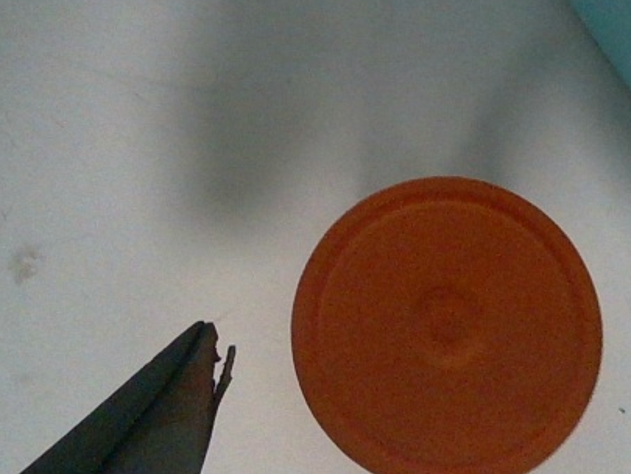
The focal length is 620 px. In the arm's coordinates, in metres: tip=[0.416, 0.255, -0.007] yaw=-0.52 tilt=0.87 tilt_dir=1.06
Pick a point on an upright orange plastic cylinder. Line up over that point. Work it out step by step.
Upright orange plastic cylinder: at (447, 334)
Where the gripper would land: (442, 327)
Offset right in the image ≈ 0.000 m
Offset up in the image ≈ -0.001 m
Image right, in the arm's axes = (cos(yaw), sin(yaw)) = (cos(-0.52), sin(-0.52)) = (0.868, -0.497)
Image up, in the arm's axes = (-sin(yaw), cos(yaw)) = (0.497, 0.868)
Move = offset right · image right + offset up · image up = 0.000 · (0.868, -0.497) + (-0.001) · (0.497, 0.868) = (0.000, -0.001) m
New position = tip + move = (0.416, 0.255) + (0.000, -0.001) = (0.416, 0.254) m
Distance to move = √(0.000² + (-0.001)²) = 0.001 m
Lined up to begin with (within 0.02 m)? 0.001 < 0.02, so yes
